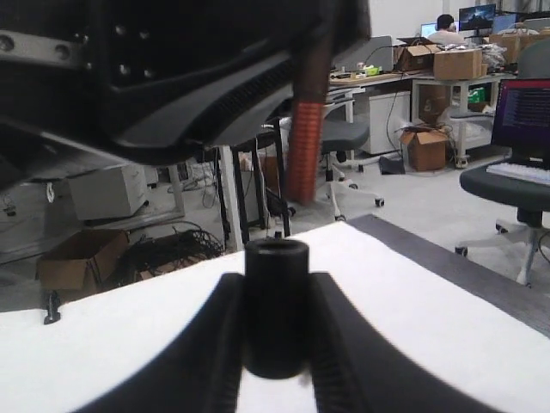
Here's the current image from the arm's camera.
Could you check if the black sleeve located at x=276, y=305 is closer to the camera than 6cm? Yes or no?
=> No.
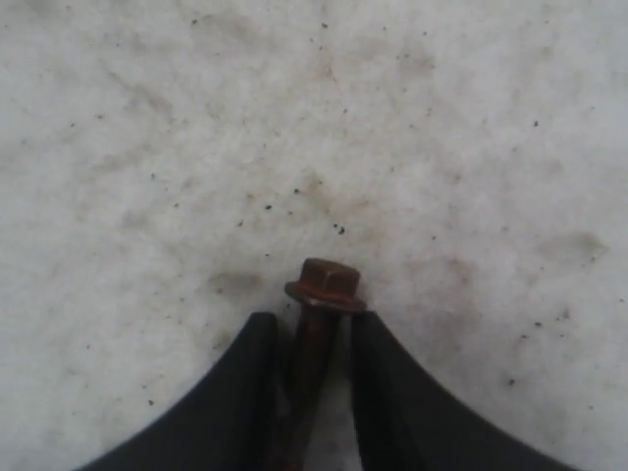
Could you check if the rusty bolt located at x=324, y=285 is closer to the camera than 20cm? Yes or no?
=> Yes.
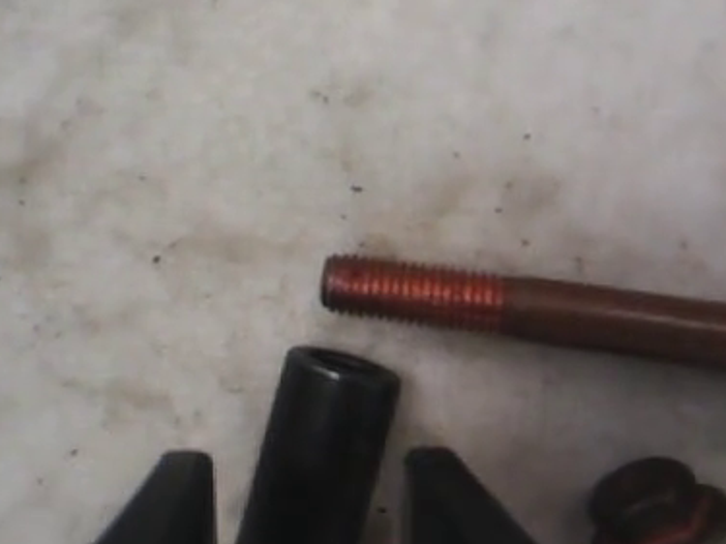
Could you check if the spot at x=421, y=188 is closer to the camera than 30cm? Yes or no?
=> Yes.
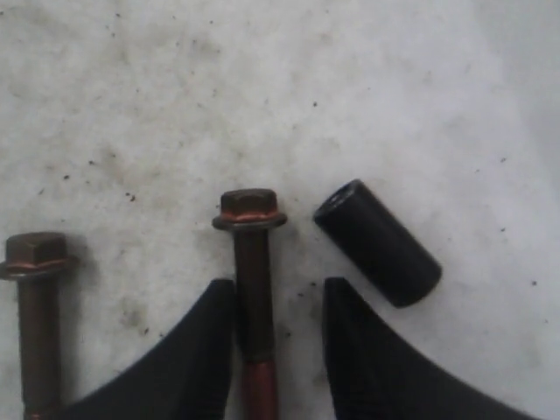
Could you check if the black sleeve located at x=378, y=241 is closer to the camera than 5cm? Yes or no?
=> No.
